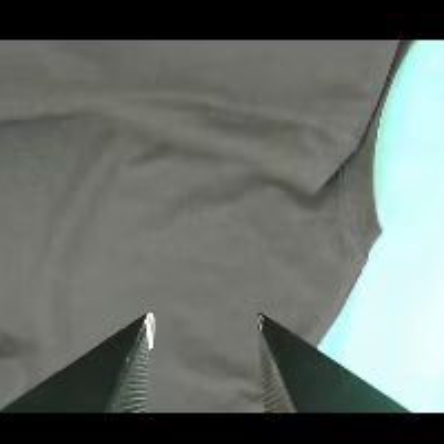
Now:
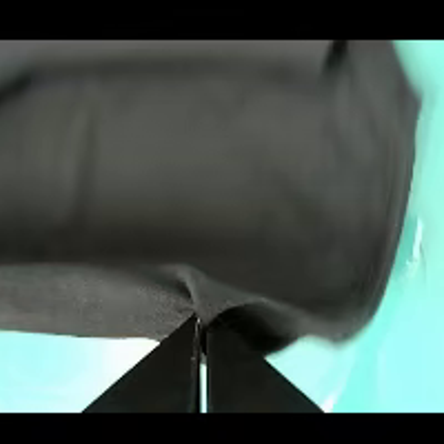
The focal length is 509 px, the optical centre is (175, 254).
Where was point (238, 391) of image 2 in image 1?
on the gripper
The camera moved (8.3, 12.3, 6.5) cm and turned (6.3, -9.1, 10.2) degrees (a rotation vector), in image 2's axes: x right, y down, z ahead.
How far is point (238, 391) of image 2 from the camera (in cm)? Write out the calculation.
Match in image 1: it moves with the camera, so can't triangulate
Depth by eye ≈ 11.0 cm
